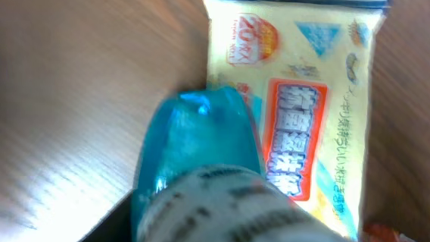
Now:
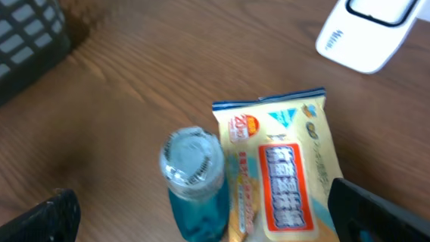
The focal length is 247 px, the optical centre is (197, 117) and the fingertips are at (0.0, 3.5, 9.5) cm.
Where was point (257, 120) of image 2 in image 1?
[278, 33]
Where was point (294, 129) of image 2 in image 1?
[329, 61]
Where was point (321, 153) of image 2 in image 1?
[351, 104]
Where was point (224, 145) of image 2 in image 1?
[216, 65]
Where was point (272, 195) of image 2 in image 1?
[270, 153]
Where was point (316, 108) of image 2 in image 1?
[368, 31]
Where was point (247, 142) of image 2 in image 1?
[254, 68]
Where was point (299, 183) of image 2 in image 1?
[310, 142]
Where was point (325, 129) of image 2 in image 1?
[368, 68]
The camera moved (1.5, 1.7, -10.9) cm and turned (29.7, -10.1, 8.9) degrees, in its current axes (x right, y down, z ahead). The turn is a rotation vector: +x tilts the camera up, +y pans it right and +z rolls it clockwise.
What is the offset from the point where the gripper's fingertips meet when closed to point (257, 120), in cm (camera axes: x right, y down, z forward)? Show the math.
In image 1: (278, 33)
Lens distortion: small
Corrected for the turn = (278, 33) rotated by (-29.7, 10.1, -8.9) degrees = (320, 148)
Shift in x = 320 - 257 = 63 px
Pixels from centre = 320 - 197 = 123 px
Depth = (focal length * move right - pixels from centre * move ahead) / shift = (247 * 1.5 - 123 * (-10.9)) / 63 = (370.5 - (-1340.7)) / 63 = 1711.2 / 63 = 27.2 cm
Right of the camera = (x - centre x) * depth / focal length = (257 - 197) * 27.2 / 247 = 6.6 cm
Down from the camera = (y - centre y) * depth / focal length = (120 - 117) * 27.2 / 247 = 0.3 cm
From the fingertips = (right, down, depth) - fingertips = (6.6, 0.3, 27.2) - (0.0, 3.5, 9.5) = (6.6, -3.2, 17.7) cm
Is that point where the fingertips would close? no
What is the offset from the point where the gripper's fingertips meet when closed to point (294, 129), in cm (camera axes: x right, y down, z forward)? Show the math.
In image 1: (329, 61)
Lens distortion: small
Corrected for the turn = (329, 61) rotated by (-29.7, 10.1, -8.9) degrees = (390, 167)
Shift in x = 390 - 294 = 96 px
Pixels from centre = 390 - 197 = 193 px
Depth = (focal length * move right - pixels from centre * move ahead) / shift = (247 * 1.5 - 193 * (-10.9)) / 96 = (370.5 - (-2103.7)) / 96 = 2474.2 / 96 = 25.8 cm
Right of the camera = (x - centre x) * depth / focal length = (294 - 197) * 25.8 / 247 = 10.1 cm
Down from the camera = (y - centre y) * depth / focal length = (129 - 117) * 25.8 / 247 = 1.3 cm
From the fingertips = (right, down, depth) - fingertips = (10.1, 1.3, 25.8) - (0.0, 3.5, 9.5) = (10.1, -2.2, 16.3) cm
Is that point where the fingertips would close? no
